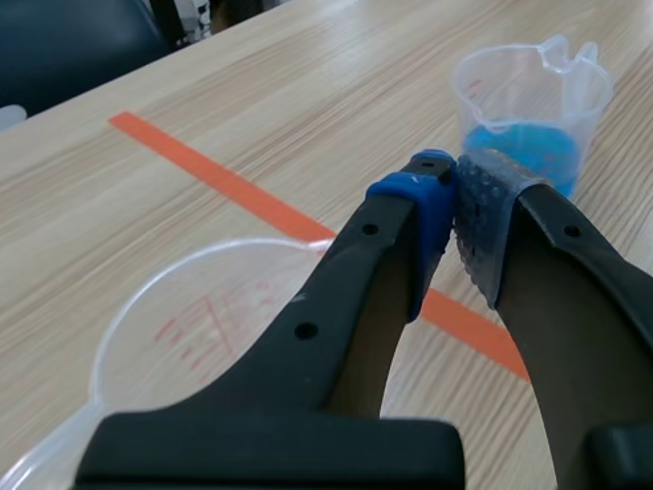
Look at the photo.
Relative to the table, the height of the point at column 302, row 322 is 7.2 inches.
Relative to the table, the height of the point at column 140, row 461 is 7.8 inches.
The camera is 9.6 inches above the table.
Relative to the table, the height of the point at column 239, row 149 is 0.0 inches.
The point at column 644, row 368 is 7.1 inches above the table.
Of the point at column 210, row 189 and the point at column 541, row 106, the point at column 210, row 189 is lower.
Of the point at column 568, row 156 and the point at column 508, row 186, the point at column 568, row 156 is lower.
